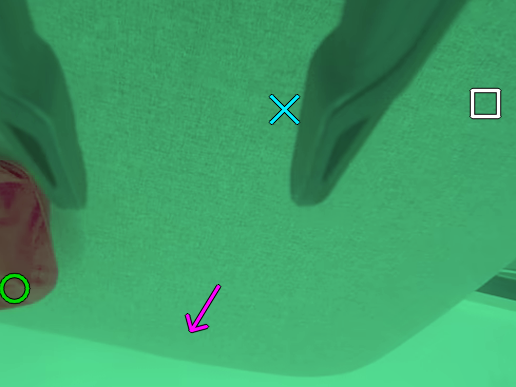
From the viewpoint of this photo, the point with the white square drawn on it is 26.8 cm away.
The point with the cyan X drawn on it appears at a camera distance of 26.4 cm.
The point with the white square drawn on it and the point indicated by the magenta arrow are 30.0 cm apart.
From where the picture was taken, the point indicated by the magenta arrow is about 45.4 cm away.
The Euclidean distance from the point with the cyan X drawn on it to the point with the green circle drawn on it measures 21.2 cm.
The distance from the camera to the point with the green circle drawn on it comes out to 32.4 cm.
